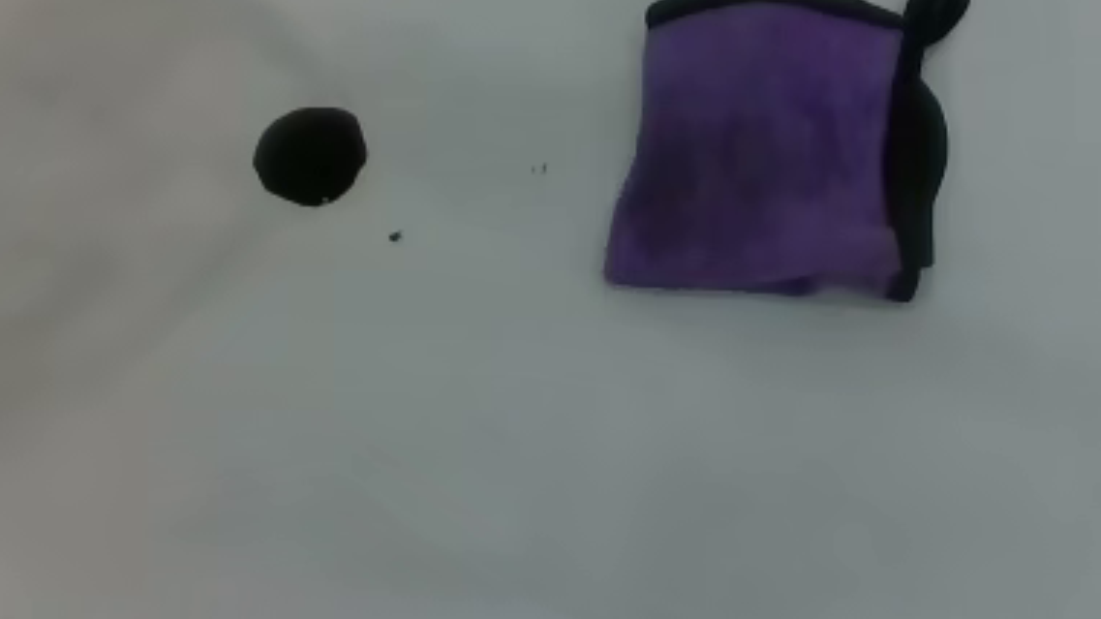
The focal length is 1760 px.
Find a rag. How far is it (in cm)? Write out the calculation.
Position in the image: (765, 146)
Opposite edges: (641, 108), (949, 150)
Apparent size = sqrt((949 - 641)**2 + (150 - 108)**2) = 311 px
Physical size ~ 10.6 cm
Depth = focal length * physical size / apparent size = 1760 * 10.6 / 311 = 60.0 cm
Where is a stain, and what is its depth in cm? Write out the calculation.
Position in the image: (306, 155)
Opposite edges: (254, 156), (364, 156)
Apparent size = 364 - 254 = 110 px
Physical size ~ 3.8 cm
Depth = focal length * physical size / apparent size = 1760 * 3.8 / 110 = 60.8 cm
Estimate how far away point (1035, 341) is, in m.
0.56
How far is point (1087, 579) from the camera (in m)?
0.51
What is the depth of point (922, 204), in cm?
57.3
